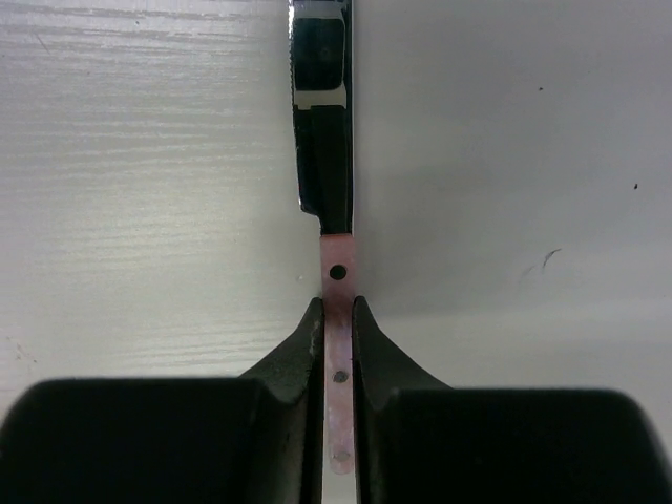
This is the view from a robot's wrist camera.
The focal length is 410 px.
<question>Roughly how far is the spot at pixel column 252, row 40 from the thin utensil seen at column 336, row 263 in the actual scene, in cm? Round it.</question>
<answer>7 cm</answer>
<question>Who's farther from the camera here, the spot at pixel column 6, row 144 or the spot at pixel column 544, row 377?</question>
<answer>the spot at pixel column 544, row 377</answer>
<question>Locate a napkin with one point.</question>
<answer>This photo doesn't show any napkin.</answer>
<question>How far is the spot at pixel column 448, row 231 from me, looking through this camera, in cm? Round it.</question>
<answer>15 cm</answer>
